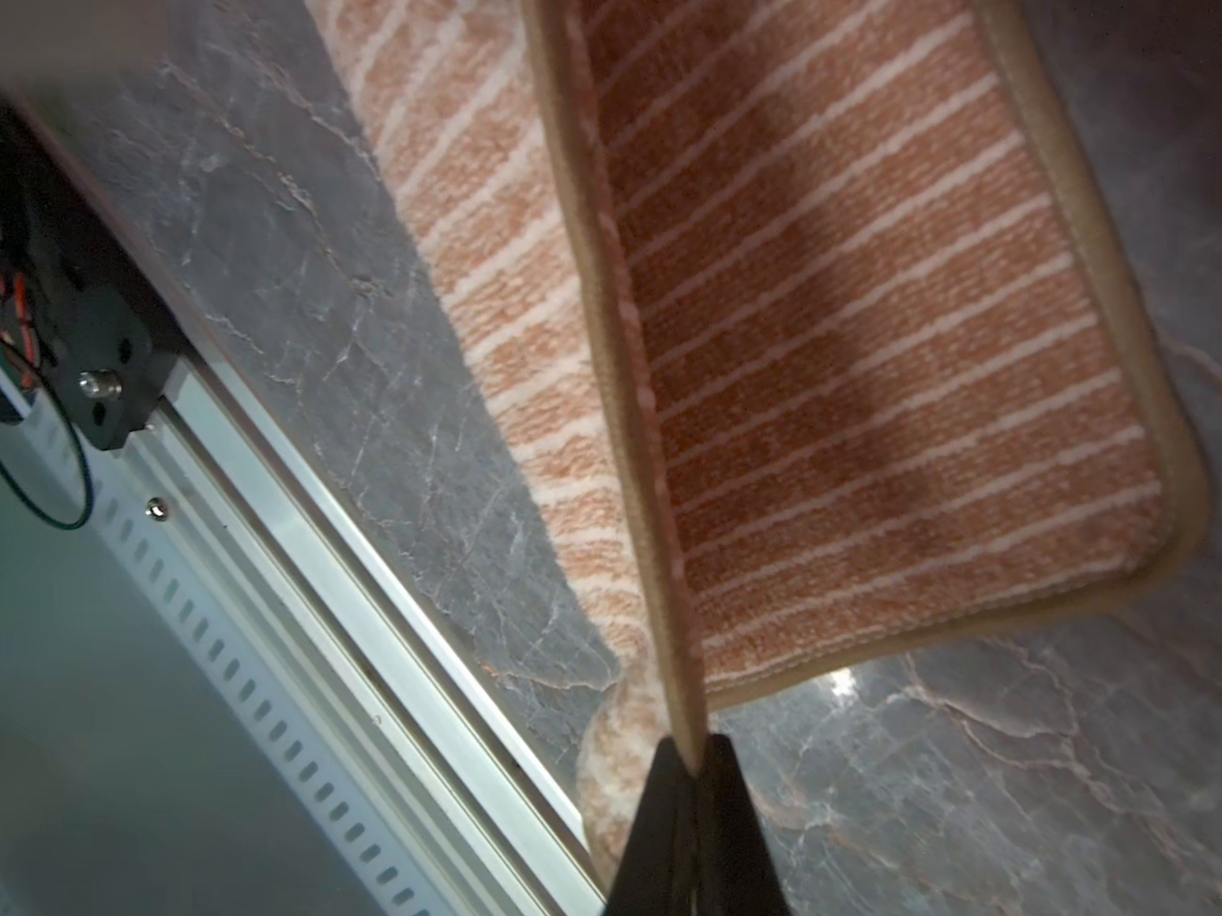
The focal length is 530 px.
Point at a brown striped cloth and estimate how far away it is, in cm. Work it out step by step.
Pixel: (757, 222)
Opposite edges: (498, 422), (1105, 220)
Size in the image = sqrt((1105 - 498)**2 + (422 - 220)**2) = 640 px
True size ~ 16.2 cm
Distance from the camera = focal length * true size / size in the image = 530 * 16.2 / 640 = 13.4 cm
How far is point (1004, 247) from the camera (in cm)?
11.7
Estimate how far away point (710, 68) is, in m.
0.127
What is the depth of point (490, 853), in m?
0.214
